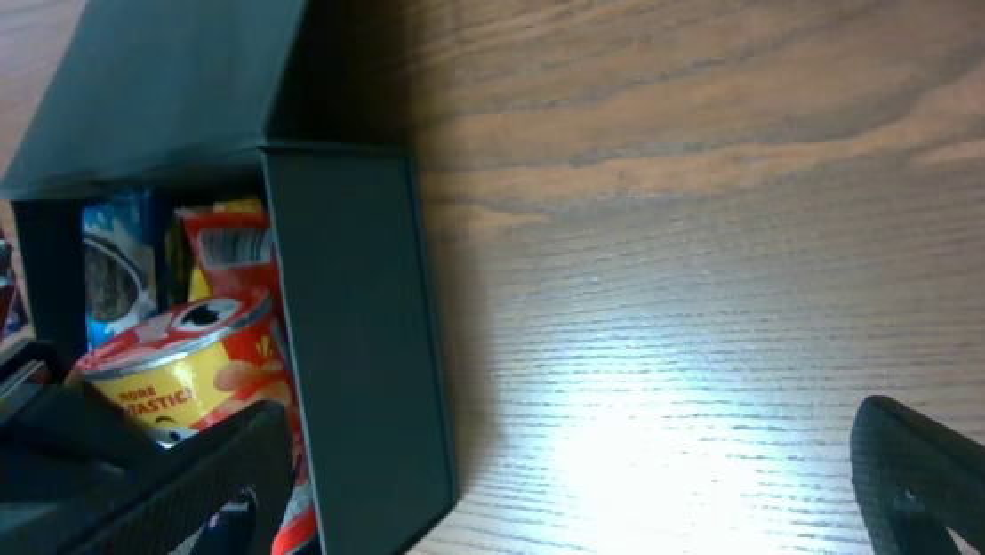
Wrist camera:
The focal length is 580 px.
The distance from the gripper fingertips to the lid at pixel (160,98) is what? It's 253 mm.
